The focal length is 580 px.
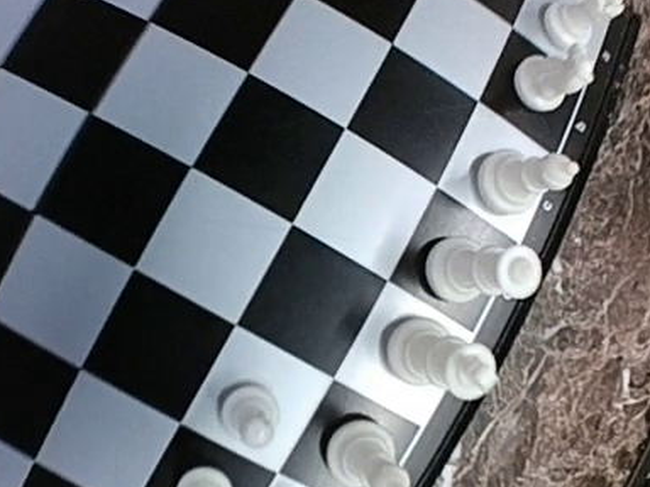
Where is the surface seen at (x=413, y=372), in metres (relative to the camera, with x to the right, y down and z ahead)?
(0.025, 0.035, 0.155)

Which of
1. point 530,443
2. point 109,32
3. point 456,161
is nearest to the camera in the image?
point 109,32

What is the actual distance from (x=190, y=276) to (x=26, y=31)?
0.285 feet

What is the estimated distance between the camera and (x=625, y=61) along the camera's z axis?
0.189m

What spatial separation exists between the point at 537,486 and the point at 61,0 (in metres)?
0.227

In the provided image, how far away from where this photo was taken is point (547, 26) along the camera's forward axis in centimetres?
17.9

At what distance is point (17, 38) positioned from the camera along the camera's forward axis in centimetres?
14.4

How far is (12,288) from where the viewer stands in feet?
0.466

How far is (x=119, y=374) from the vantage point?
0.148 m

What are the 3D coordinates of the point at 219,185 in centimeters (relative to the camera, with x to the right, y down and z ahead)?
(-2.8, -1.6, 15.5)

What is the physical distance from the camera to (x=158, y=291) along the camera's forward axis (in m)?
0.151

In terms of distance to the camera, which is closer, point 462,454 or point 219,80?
point 219,80

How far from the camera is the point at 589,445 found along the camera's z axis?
0.651 feet

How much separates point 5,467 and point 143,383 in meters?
0.049

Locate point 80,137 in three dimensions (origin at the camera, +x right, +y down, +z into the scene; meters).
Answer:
(-0.066, -0.030, 0.148)

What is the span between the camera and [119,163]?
150 millimetres

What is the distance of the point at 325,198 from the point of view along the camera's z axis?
16.2 centimetres

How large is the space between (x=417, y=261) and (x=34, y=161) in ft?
0.365

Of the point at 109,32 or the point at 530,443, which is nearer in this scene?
the point at 109,32

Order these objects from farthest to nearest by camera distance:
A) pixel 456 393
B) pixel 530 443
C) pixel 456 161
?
pixel 530 443 > pixel 456 161 > pixel 456 393

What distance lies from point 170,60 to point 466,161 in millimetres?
91

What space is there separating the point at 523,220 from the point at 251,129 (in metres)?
0.087
